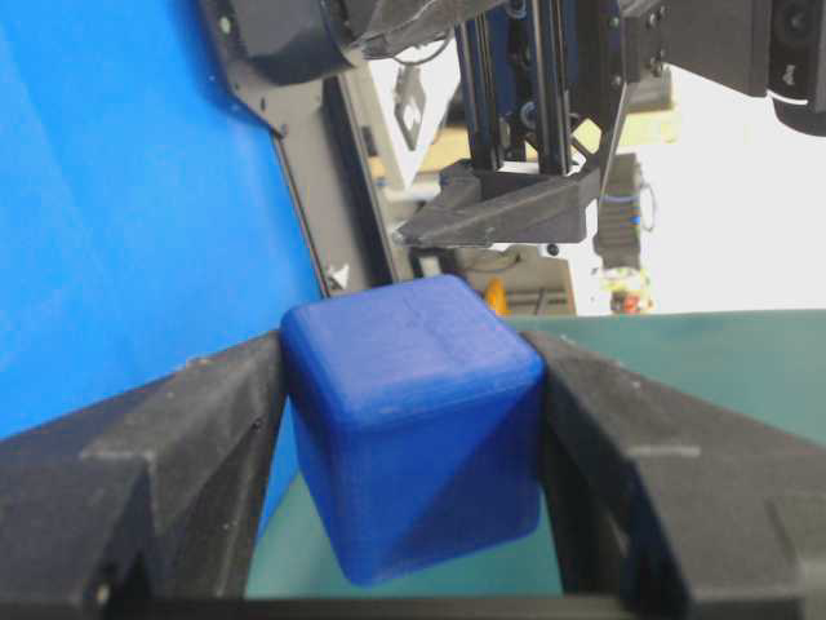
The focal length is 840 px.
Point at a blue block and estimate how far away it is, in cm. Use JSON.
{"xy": [417, 388], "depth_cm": 13.6}
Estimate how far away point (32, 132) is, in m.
0.47
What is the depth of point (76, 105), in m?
0.50
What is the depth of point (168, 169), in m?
0.58
